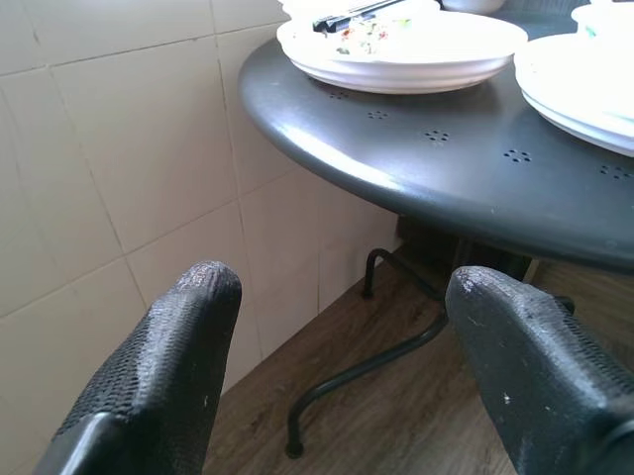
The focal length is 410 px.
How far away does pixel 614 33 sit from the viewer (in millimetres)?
250

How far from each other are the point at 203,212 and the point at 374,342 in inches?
21.75

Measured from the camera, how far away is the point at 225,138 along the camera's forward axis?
1.837 ft

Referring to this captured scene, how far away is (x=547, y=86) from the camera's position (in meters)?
0.25

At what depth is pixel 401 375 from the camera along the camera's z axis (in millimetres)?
895

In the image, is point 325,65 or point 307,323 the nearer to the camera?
point 325,65

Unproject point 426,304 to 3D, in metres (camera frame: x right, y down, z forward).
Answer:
(0.277, 0.169, 1.054)

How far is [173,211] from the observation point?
0.55m

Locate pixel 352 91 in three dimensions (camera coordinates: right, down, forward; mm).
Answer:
(26, -124, 334)

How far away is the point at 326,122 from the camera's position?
0.29 meters

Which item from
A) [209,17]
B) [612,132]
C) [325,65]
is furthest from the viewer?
[209,17]

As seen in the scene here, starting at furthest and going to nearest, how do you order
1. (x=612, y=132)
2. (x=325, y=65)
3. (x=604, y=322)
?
(x=604, y=322)
(x=325, y=65)
(x=612, y=132)

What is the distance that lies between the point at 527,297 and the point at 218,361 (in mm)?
63

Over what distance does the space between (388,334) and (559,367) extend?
94.6cm

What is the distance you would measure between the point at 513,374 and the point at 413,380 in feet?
2.88

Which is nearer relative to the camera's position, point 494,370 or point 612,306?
point 494,370

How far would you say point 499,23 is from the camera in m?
0.37

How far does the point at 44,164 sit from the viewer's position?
1.322 feet

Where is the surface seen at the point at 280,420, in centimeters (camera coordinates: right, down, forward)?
(-8.1, 36.7, 81.6)

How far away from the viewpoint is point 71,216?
448mm

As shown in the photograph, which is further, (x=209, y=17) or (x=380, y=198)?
(x=209, y=17)

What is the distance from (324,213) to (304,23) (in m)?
0.51

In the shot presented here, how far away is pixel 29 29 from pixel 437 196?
0.38 meters
